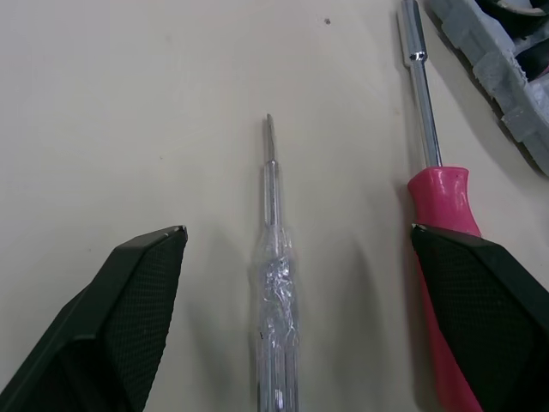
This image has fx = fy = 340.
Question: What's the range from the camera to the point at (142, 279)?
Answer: 7.0 cm

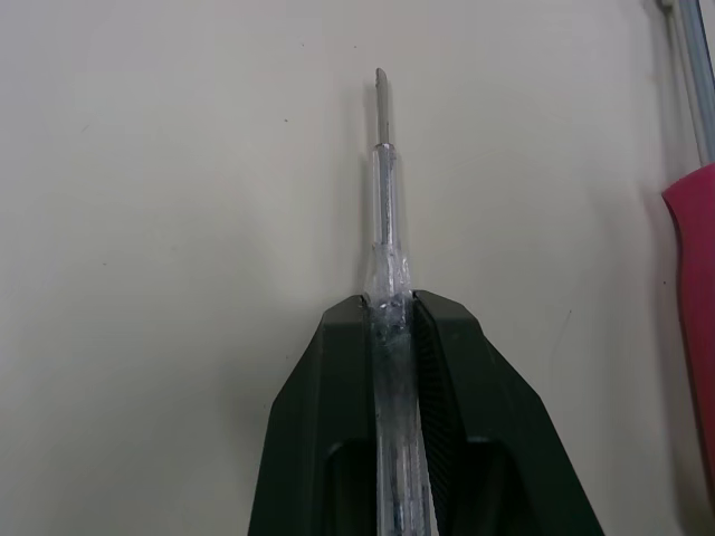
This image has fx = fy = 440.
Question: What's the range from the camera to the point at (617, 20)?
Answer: 13.0 cm

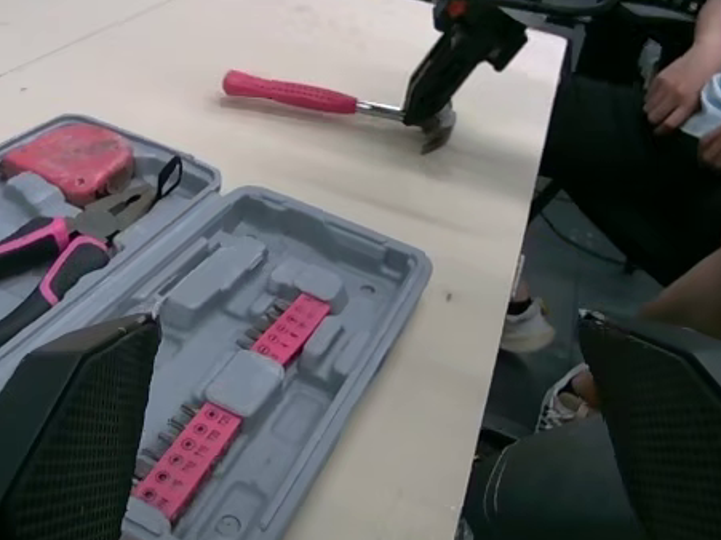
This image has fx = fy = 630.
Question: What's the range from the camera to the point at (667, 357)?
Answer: 7.9 cm

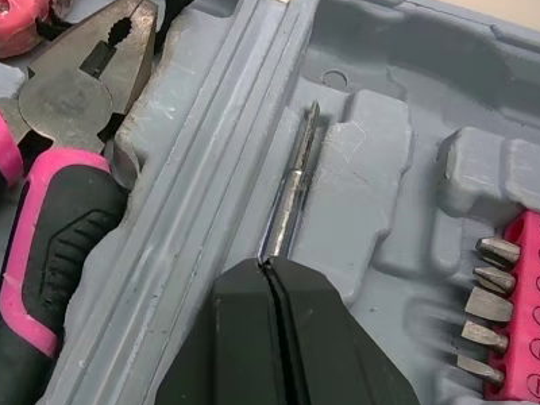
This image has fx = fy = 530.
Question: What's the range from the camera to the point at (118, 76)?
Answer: 13.1 cm

